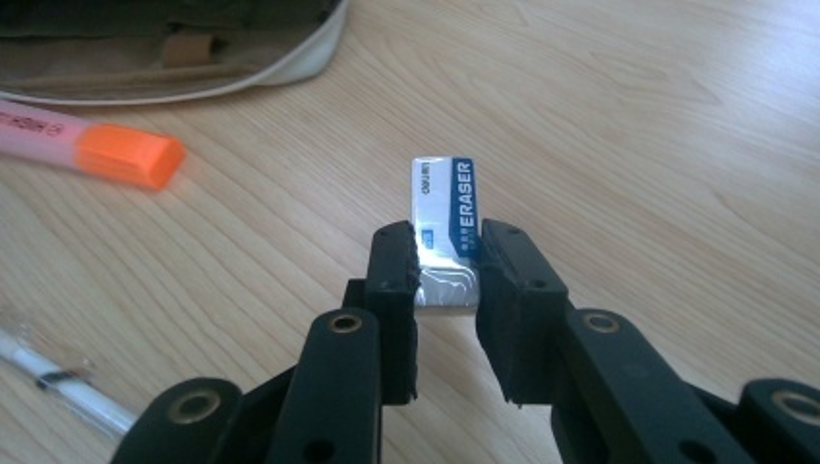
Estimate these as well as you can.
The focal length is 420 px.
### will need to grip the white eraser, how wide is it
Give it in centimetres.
1.4

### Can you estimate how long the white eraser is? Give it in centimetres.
3.5

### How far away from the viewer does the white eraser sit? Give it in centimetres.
9.5

